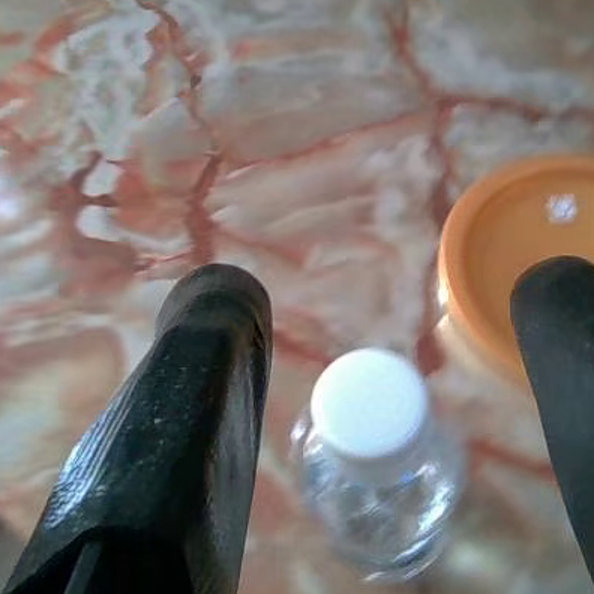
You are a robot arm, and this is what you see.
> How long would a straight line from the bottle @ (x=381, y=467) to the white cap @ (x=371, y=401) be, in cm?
1.6
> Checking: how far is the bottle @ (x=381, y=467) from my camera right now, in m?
0.148
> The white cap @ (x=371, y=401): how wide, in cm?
2.8
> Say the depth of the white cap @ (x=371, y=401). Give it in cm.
15.0
